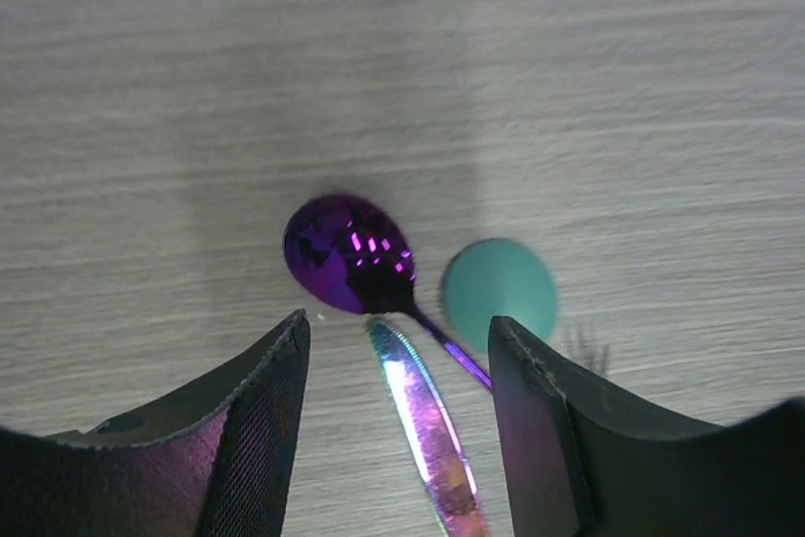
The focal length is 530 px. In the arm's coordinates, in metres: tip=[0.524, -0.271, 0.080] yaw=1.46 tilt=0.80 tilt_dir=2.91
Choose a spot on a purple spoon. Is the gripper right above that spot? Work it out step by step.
Purple spoon: at (347, 254)
Spot straight below the gripper: (389, 297)
Offset right in the image ~ -0.015 m
Offset up in the image ~ 0.016 m
Image right, in the arm's axes = (cos(yaw), sin(yaw)) = (cos(1.46), sin(1.46)) = (0.111, 0.994)
Image up, in the arm's axes = (-sin(yaw), cos(yaw)) = (-0.994, 0.111)
Move = offset right * image right + offset up * image up = -0.015 * (0.111, 0.994) + 0.016 * (-0.994, 0.111) = (-0.018, -0.013) m
Goal = tip + move = (0.524, -0.271) + (-0.018, -0.013) = (0.506, -0.284) m
Length of the move = sqrt((-0.018)**2 + (-0.013)**2) = 0.022 m
Lined up (within 0.02 m)? 0.022 >= 0.02, so no
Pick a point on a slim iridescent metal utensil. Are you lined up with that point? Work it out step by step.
Slim iridescent metal utensil: at (435, 437)
Spot straight below the gripper: (389, 297)
Offset right in the image ~ 0.020 m
Offset up in the image ~ -0.058 m
Image right, in the arm's axes = (cos(yaw), sin(yaw)) = (cos(1.46), sin(1.46)) = (0.111, 0.994)
Image up, in the arm's axes = (-sin(yaw), cos(yaw)) = (-0.994, 0.111)
Move = offset right * image right + offset up * image up = 0.020 * (0.111, 0.994) + (-0.058) * (-0.994, 0.111) = (0.060, 0.013) m
Goal = tip + move = (0.524, -0.271) + (0.060, 0.013) = (0.584, -0.258) m
Length of the move = sqrt(0.060**2 + 0.013**2) = 0.061 m
Lined up (within 0.02 m)? 0.061 >= 0.02, so no
